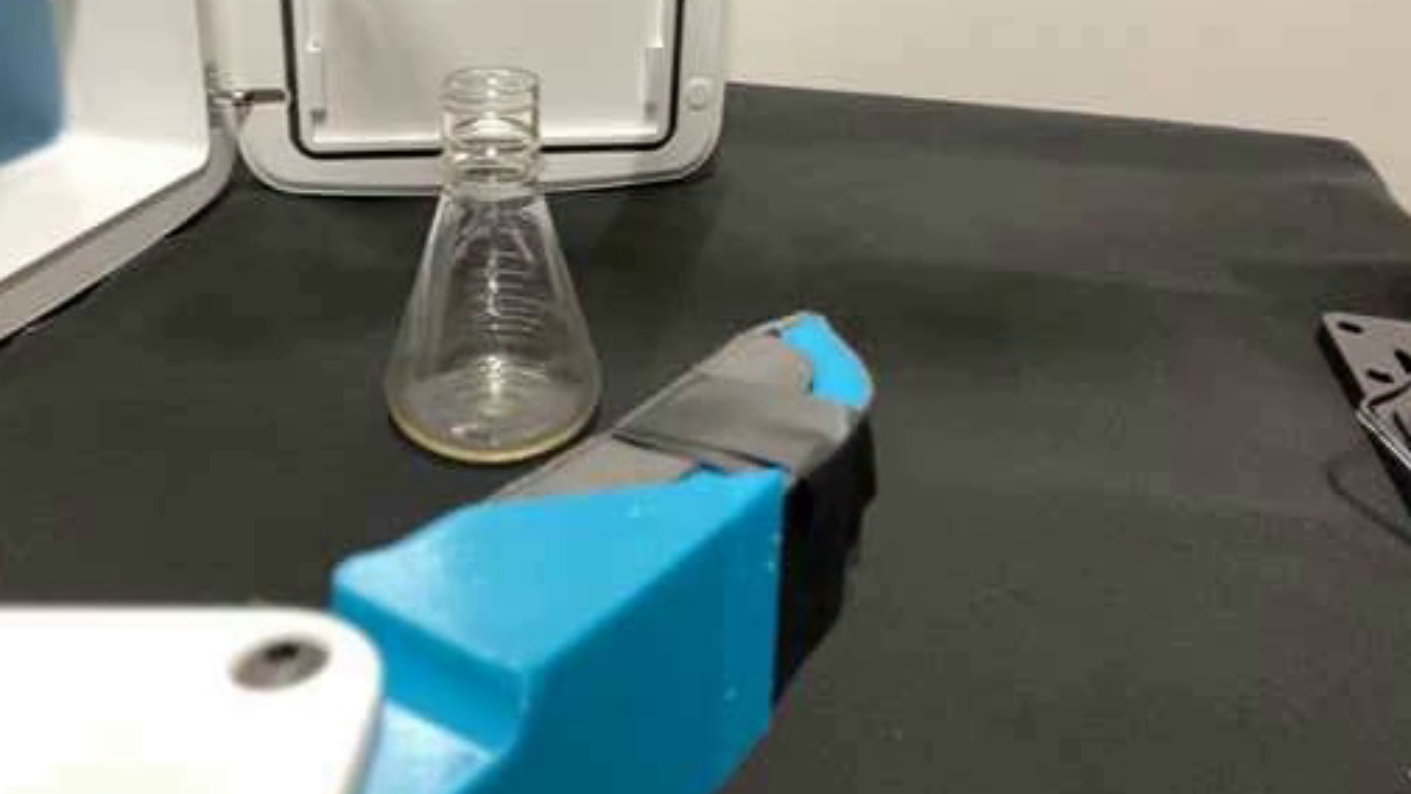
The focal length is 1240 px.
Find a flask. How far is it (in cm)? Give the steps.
Location: (495, 381)
Endpoints: (493, 68), (493, 459)
Apparent size = 459 - 68 = 391 px
Real size: about 13.7 cm
Distance = focal length * real size / apparent size = 1240 * 13.7 / 391 = 43.4 cm
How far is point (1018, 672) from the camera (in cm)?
35.6
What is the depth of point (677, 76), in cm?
68.9
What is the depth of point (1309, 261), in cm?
63.8
